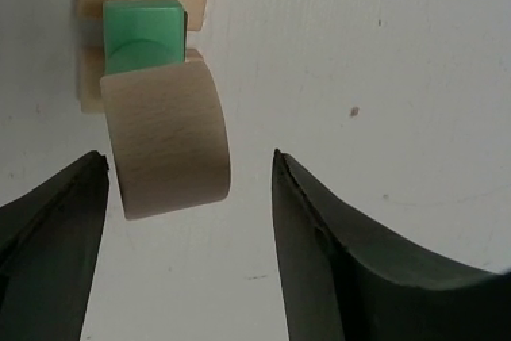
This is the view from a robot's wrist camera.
**Once the picture is rotated 180 degrees, which would have the larger top-origin y pixel value, the mint green block at 143,29 or the pale rounded block at 164,112?**
the mint green block

**If you stood opposite the camera facing the lens, which side is the mint green block at 143,29 on, right or left?**
right

